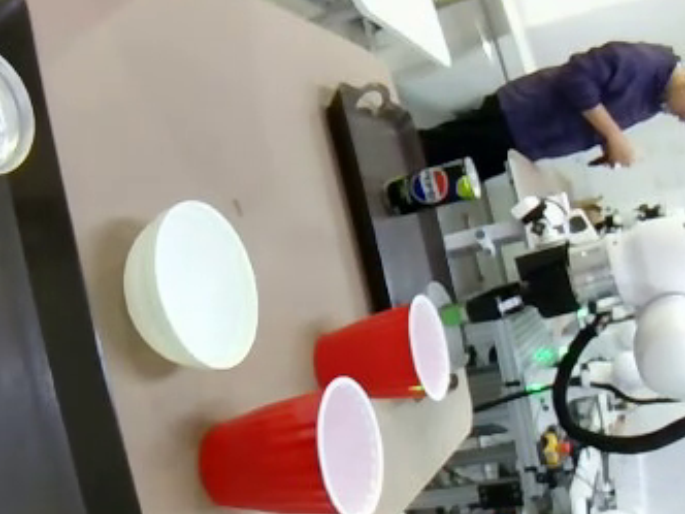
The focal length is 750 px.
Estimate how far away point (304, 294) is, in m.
0.708
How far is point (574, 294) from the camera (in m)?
0.827
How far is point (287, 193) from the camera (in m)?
0.715
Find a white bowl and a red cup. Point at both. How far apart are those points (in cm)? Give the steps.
White bowl: pixel (188, 277), depth: about 47.3 cm
Red cup: pixel (304, 455), depth: about 45.7 cm
Offset in the image plane: about 13.2 cm
Depth offset = 47.3 - 45.7 = 1.6 cm
Total distance = sqrt(offset in the image plane^2 + depth offset^2) = sqrt(13.2^2 + 1.6^2) = 13.3 cm
